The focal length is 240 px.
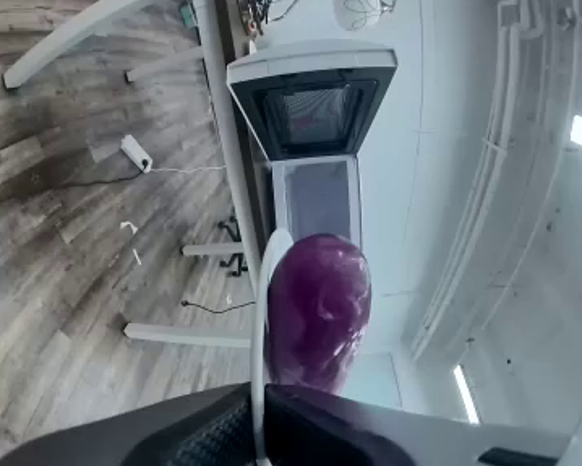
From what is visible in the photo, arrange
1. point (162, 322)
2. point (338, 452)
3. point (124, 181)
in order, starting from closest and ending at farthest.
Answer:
point (338, 452) → point (124, 181) → point (162, 322)

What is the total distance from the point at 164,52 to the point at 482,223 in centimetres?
338.4

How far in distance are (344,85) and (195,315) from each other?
5.595 feet

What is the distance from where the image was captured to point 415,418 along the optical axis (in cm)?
6.1

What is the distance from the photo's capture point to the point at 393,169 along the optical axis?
269.7 centimetres

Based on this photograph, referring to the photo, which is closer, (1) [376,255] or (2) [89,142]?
(2) [89,142]

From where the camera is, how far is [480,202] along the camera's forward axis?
2.420 meters

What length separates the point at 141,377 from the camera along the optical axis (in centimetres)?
97.3

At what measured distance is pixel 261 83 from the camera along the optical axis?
326mm

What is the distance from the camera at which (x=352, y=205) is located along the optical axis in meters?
0.667

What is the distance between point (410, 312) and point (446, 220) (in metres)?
1.806

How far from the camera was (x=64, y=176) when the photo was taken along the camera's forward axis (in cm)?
68.4

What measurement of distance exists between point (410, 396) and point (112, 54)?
16.866ft

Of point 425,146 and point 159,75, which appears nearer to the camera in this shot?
point 159,75

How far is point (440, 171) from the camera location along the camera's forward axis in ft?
8.796

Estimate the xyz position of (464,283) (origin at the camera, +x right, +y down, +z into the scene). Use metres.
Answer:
(2.450, 0.656, 3.066)

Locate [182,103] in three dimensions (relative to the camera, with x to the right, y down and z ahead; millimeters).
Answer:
(-797, -1000, 1655)

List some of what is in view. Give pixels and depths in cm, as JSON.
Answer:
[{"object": "eggplant", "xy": [316, 315], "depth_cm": 11.8}]
